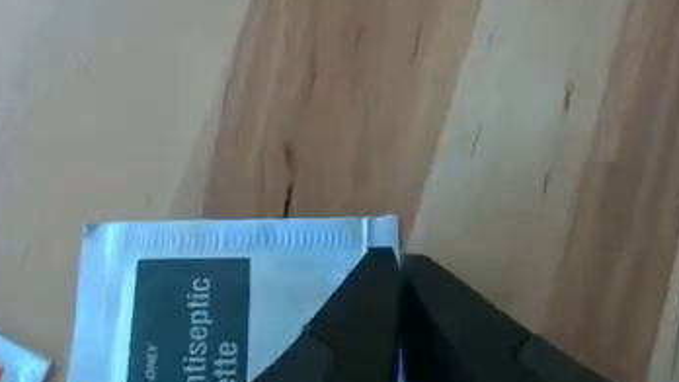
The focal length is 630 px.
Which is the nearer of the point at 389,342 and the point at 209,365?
the point at 389,342

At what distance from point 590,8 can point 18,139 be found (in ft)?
0.376

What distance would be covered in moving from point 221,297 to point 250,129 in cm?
3.2

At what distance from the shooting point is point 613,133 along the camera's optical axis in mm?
111

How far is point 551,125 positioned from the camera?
113mm

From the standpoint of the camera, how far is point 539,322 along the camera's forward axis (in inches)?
4.19

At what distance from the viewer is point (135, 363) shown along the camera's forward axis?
0.366 feet

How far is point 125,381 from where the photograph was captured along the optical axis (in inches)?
4.37

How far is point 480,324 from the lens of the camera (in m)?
0.077

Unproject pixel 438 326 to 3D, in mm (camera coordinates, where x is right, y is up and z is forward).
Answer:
(12, -17, 78)

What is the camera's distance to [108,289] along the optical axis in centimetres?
11.6

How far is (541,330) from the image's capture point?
0.348ft

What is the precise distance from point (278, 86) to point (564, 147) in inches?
2.14

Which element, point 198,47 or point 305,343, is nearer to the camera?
point 305,343

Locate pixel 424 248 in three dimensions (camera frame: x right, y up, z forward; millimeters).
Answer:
(15, -10, 112)

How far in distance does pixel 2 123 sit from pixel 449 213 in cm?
9.1

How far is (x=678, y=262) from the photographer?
10.5 cm

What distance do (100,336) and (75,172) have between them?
0.032 metres

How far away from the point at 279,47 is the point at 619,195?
0.069m

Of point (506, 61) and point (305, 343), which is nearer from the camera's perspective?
point (305, 343)

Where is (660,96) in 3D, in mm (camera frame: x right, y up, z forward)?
(58, 17, 111)
